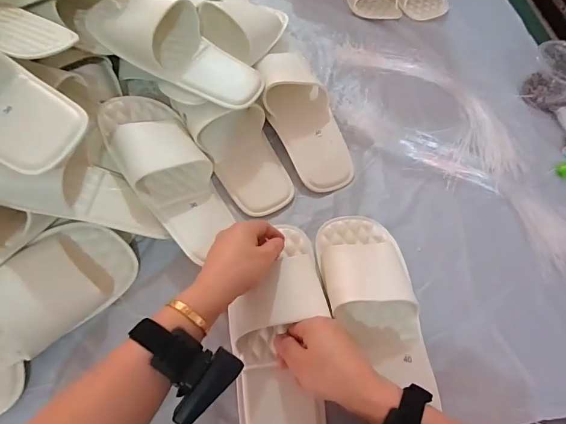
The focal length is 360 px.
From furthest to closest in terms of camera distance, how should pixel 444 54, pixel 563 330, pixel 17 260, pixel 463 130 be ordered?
1. pixel 444 54
2. pixel 463 130
3. pixel 563 330
4. pixel 17 260

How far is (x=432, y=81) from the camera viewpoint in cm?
63.1

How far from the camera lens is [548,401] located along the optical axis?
42.1 centimetres

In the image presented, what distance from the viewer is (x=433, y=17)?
2.436 feet

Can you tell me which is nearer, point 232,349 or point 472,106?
point 232,349

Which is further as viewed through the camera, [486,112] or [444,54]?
[444,54]

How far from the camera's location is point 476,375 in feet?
1.44

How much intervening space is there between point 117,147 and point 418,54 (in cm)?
55.0

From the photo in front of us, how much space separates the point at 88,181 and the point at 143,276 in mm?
136

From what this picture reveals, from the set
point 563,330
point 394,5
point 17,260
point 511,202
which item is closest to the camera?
point 17,260

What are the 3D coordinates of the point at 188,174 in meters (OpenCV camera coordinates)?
(-0.131, -0.054, 0.520)

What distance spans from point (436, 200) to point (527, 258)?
15.1 centimetres

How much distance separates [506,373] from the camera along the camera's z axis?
434mm

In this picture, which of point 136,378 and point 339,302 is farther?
point 339,302

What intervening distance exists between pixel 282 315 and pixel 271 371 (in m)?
0.07

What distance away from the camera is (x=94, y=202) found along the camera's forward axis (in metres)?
0.45

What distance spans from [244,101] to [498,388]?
0.49 meters

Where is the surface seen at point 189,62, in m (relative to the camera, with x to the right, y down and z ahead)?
(-0.130, -0.215, 0.518)

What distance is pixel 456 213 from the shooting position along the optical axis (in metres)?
0.52

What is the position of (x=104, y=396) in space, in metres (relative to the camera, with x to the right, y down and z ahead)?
(-0.131, 0.136, 0.285)

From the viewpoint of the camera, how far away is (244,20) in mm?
539

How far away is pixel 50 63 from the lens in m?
0.52

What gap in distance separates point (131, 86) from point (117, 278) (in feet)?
1.08
